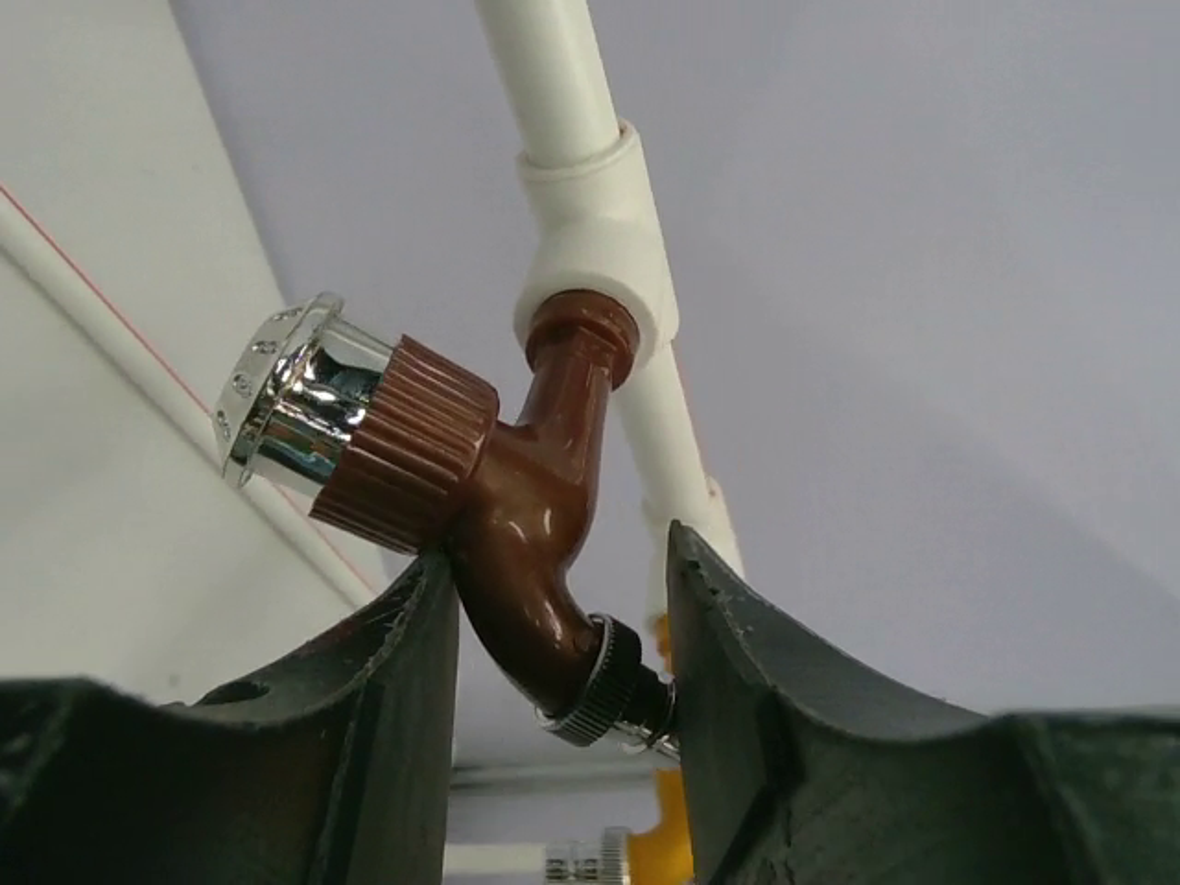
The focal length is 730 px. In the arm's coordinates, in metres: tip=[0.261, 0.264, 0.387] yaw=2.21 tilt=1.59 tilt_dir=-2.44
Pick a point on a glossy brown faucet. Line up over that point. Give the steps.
Glossy brown faucet: at (432, 471)
Going straight down, the gripper lands at: (571, 546)
Offset right in the picture: about -0.037 m
Offset up in the picture: about -0.008 m, ignoring height (the point only appears above the landing spot because of the viewpoint)
Picture right, in the arm's axes = (cos(yaw), sin(yaw)) = (cos(2.21), sin(2.21)) = (-0.597, 0.803)
Picture up, in the arm's axes = (-sin(yaw), cos(yaw)) = (-0.803, -0.597)
Move = offset right * picture right + offset up * picture up = -0.037 * (-0.597, 0.803) + (-0.008) * (-0.803, -0.597) = (0.029, -0.025) m
Target = tip + move = (0.261, 0.264) + (0.029, -0.025) = (0.290, 0.239) m
Length of the move = sqrt(0.029^2 + (-0.025)^2) = 0.038 m
Lined up before moving (within 0.02 m)? 0.038 >= 0.02, so no
